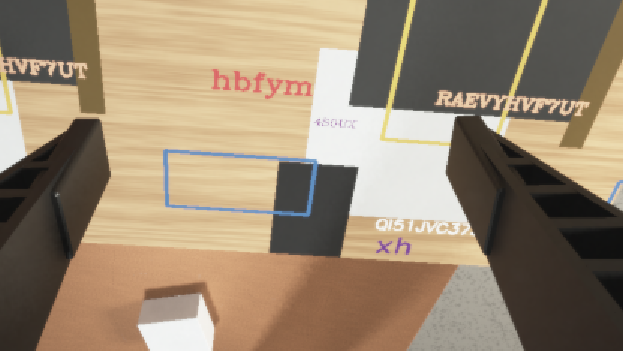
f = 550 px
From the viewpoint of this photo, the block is 39.3 cm away.
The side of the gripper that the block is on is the left.
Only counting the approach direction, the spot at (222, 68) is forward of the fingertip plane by 14.9 cm.
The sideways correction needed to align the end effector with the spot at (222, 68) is 3.1 cm left.
